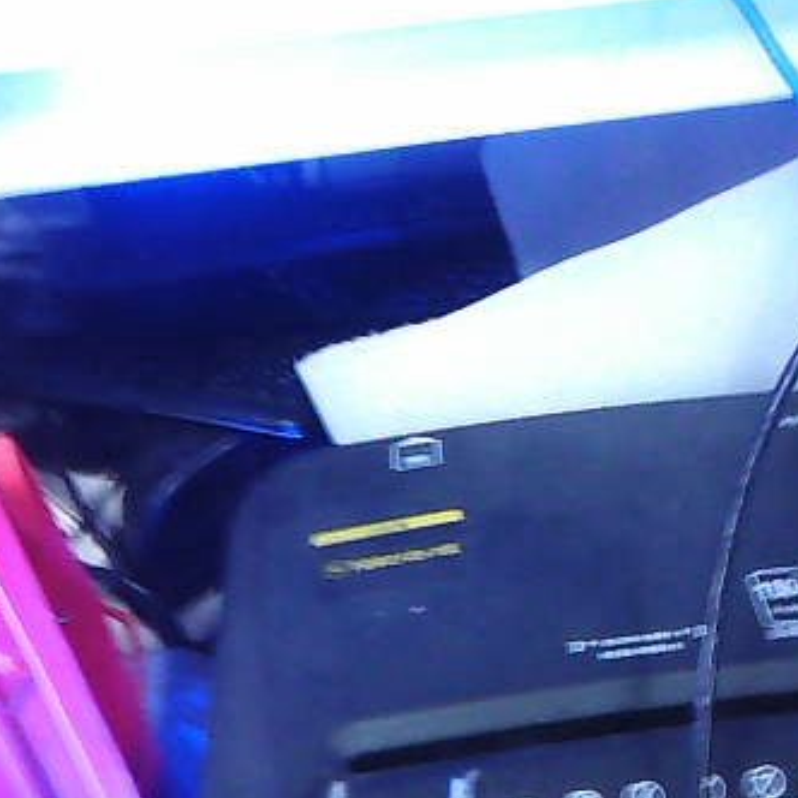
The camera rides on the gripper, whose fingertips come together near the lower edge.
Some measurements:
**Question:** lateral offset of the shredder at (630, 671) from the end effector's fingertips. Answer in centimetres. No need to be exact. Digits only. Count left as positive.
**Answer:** -5

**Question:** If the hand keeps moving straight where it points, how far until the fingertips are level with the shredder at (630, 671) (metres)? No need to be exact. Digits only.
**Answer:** 0.23

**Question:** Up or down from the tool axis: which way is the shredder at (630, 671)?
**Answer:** down

